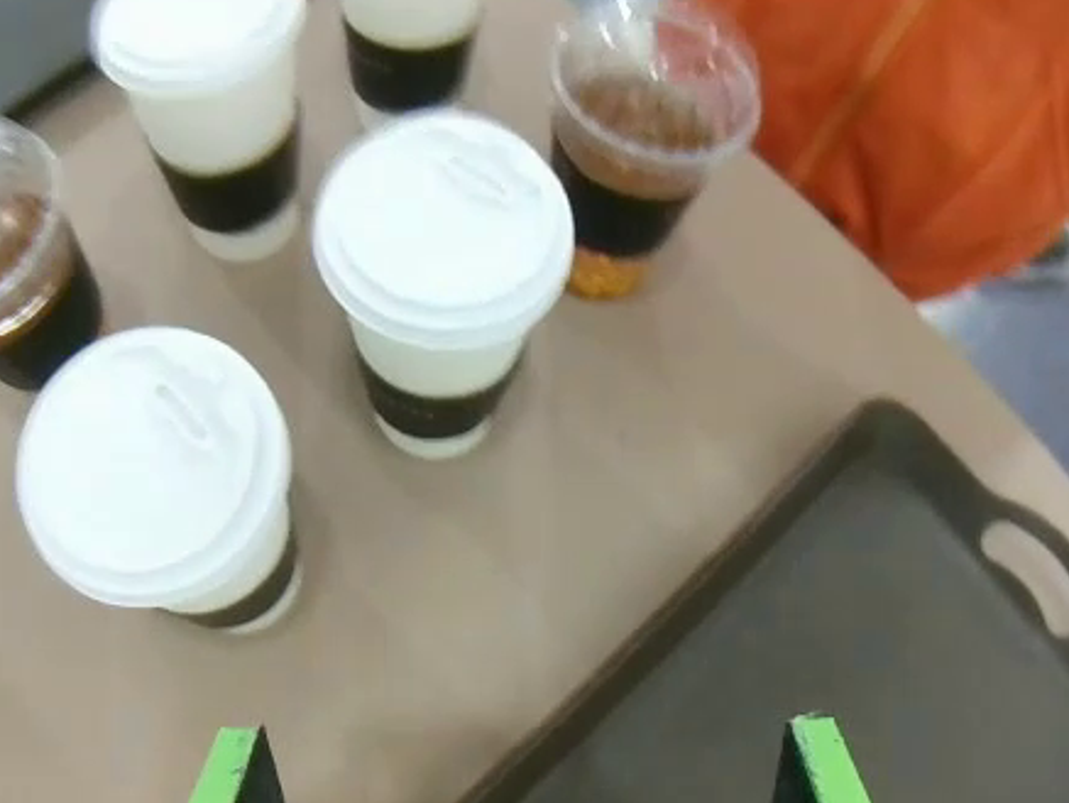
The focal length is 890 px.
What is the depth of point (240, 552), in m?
0.255
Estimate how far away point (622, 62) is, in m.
0.328
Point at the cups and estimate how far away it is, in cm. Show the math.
Pixel: (443, 265)
Opposite edges: (350, 318), (571, 232)
Size in the image = √((571 - 350)² + (318 - 232)²) = 237 px
Actual size ≈ 8.1 cm
Depth = focal length × actual size / size in the image = 890 × 8.1 / 237 = 30.4 cm
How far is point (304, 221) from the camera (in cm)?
47.1
